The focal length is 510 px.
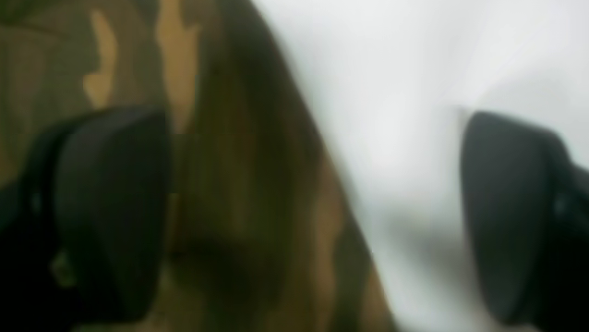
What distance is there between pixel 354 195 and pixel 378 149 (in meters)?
0.014

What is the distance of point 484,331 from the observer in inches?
5.00

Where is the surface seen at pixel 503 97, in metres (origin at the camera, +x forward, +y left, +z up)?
(0.126, -0.053, 0.017)

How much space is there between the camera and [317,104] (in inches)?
5.59

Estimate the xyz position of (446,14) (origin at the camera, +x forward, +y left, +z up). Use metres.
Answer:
(0.132, -0.040, 0.040)

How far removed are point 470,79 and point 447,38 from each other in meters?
0.013

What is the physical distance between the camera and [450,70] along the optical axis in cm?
13.1

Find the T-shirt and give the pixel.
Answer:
(0, 24)

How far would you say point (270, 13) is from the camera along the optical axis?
14.9 centimetres

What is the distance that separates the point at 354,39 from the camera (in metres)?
0.141

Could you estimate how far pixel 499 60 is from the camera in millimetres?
127

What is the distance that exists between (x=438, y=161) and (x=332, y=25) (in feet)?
0.159

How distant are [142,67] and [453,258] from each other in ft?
0.304

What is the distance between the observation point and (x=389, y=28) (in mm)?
138

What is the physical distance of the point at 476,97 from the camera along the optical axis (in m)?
0.128
